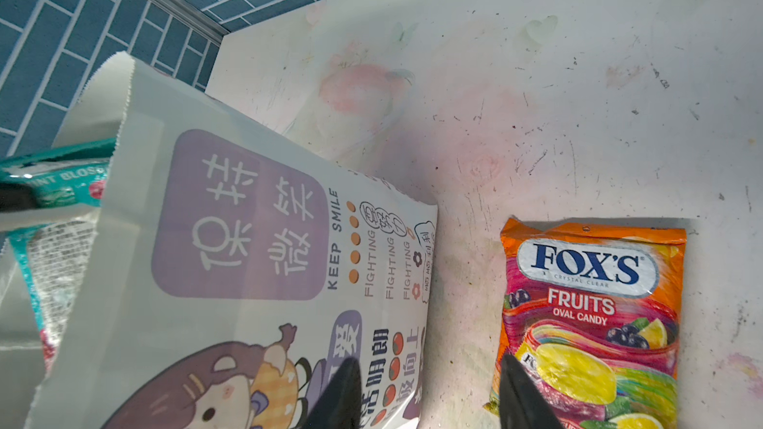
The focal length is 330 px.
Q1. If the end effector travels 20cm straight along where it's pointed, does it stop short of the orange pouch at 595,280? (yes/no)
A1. No.

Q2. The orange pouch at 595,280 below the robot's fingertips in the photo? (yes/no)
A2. No.

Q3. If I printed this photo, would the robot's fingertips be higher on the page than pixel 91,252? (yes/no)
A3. No.

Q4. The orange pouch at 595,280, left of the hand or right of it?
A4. Right, judging by the image.

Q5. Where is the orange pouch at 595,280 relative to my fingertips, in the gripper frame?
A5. It's 13.4cm right, 8.7cm down and 13.2cm forward.

